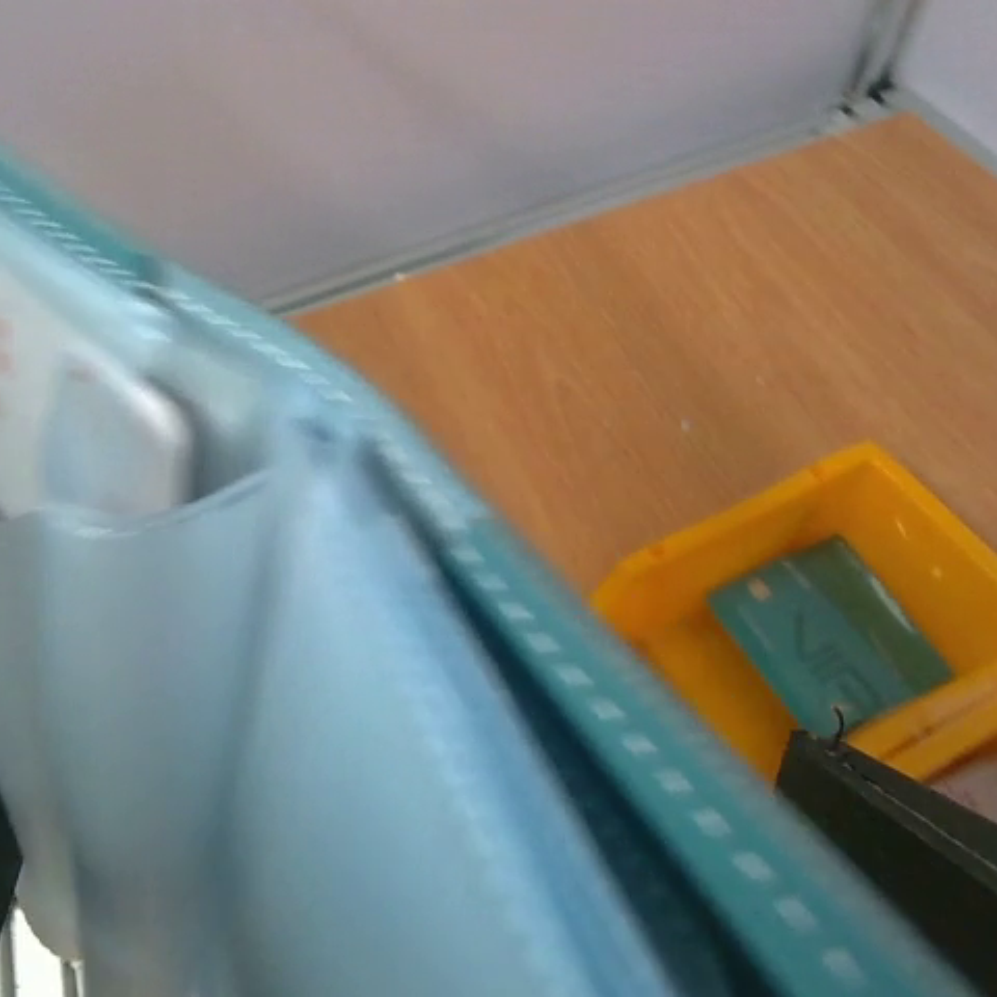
Operator question: how far should I jog the arm left/right and up/down to center on the wallet in millimetres? A rough figure will do. Return JSON. Count right and down as positive. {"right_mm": -6, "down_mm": -25}
Am I to the right of the yellow bin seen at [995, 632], meaning I should slide left? Return JSON. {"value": false}
What is the remaining forward travel for the fingers to reach the yellow bin in millimetres? A rough figure will do. Return JSON. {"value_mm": 225}
How far away from the viewer does the wallet sit in millimetres? A rough figure will do. Return JSON. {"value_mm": 66}
